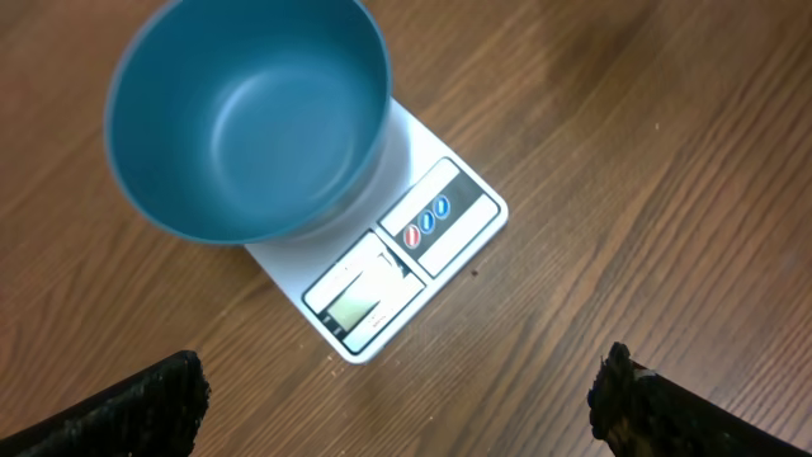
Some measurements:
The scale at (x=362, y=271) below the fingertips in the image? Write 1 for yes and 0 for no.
0
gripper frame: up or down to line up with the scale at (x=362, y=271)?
down
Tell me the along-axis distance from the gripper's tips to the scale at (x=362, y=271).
169 millimetres
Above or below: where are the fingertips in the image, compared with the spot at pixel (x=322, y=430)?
above
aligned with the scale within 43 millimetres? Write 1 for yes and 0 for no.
0
